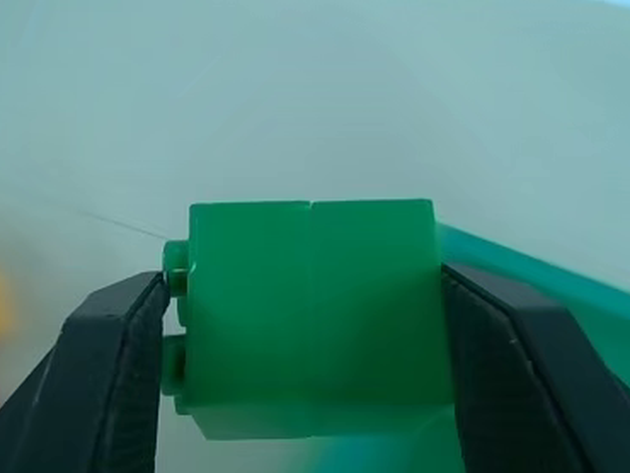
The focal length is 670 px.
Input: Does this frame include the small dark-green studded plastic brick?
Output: yes
